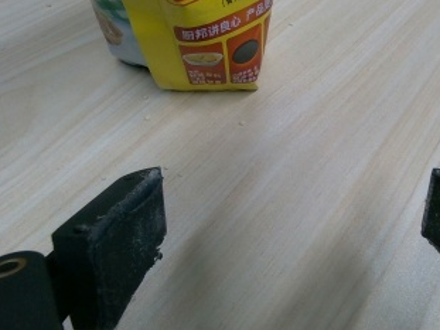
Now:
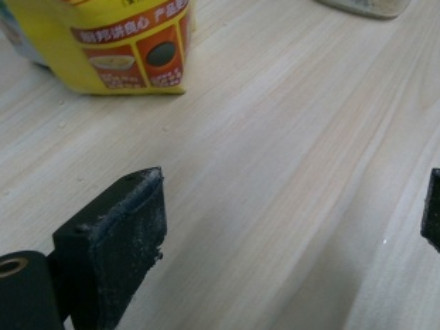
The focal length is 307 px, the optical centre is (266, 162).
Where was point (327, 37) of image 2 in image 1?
[392, 36]
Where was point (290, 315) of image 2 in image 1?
[369, 306]
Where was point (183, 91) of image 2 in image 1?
[256, 87]
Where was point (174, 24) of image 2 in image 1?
[260, 23]
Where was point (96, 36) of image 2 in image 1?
[195, 34]
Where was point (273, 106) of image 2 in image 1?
[342, 104]
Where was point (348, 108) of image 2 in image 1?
[417, 106]
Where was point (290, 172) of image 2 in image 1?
[362, 167]
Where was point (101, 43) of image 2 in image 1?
[197, 41]
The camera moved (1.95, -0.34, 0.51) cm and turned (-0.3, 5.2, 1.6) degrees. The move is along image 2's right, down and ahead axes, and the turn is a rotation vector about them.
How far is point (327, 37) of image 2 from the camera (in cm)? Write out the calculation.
Match in image 1: (392, 36)
Lens distortion: small
Corrected for the turn = (392, 36) rotated by (0.3, -5.2, -1.6) degrees = (357, 35)
Parallax in x = 357 - 327 = 30 px
Pixels from centre = 357 - 266 = 91 px
Depth = (focal length × move right - pixels from centre × move ahead) / parallax = (307 × 1.95 - 91 × 0.51) / 30 = (598.65 - 46.41) / 30 = 552.24 / 30 = 18.4 cm
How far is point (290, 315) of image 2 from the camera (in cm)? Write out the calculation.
Match in image 1: (369, 306)
Lens distortion: small
Corrected for the turn = (369, 306) rotated by (0.3, -5.2, -1.6) degrees = (342, 298)
Parallax in x = 342 - 290 = 52 px
Pixels from centre = 342 - 266 = 76 px
Depth = (focal length × move right - pixels from centre × move ahead) / parallax = (307 × 1.95 - 76 × 0.51) / 52 = (598.65 - 38.76) / 52 = 559.89 / 52 = 10.8 cm
